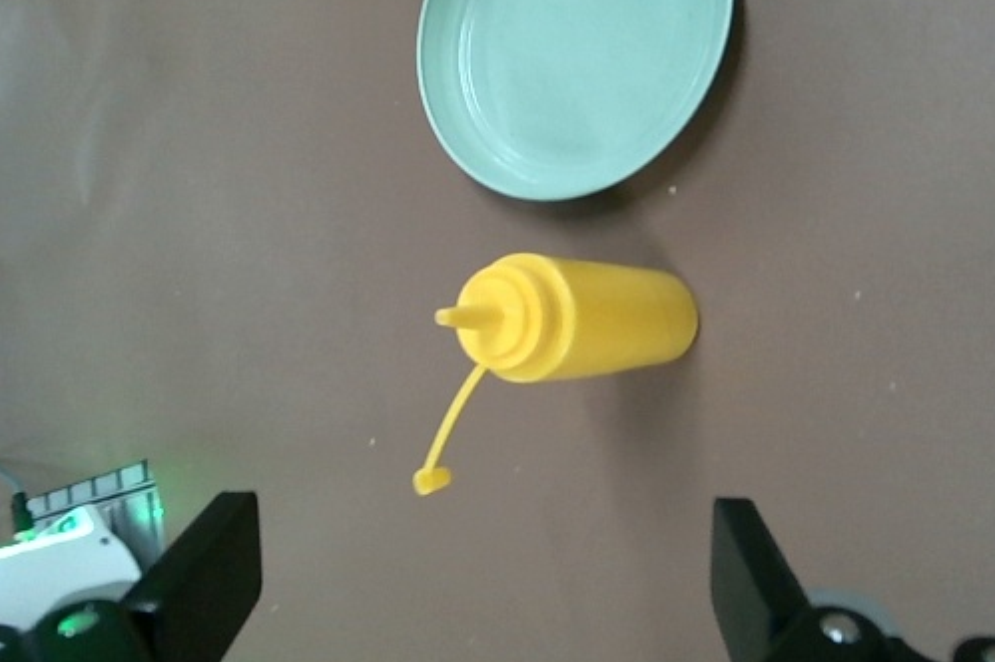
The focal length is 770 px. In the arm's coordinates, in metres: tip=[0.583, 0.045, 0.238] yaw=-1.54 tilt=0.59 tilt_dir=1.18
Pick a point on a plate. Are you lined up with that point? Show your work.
Plate: pixel (575, 14)
Going straight down, the gripper lands at: (780, 401)
Offset right in the picture ≈ -0.103 m
Offset up in the picture ≈ 0.214 m
Picture right, in the arm's axes = (cos(yaw), sin(yaw)) = (cos(-1.54), sin(-1.54)) = (0.031, -1.000)
Picture up, in the arm's axes = (-sin(yaw), cos(yaw)) = (1.000, 0.031)
Move = offset right × picture right + offset up × picture up = -0.103 × (0.031, -1.000) + 0.214 × (1.000, 0.031) = (0.211, 0.110) m
Target = tip + move = (0.583, 0.045) + (0.211, 0.110) = (0.794, 0.155) m
Distance to move = √(0.211² + 0.110²) = 0.238 m
Lined up (within 0.02 m)? 0.238 ≥ 0.02, so no
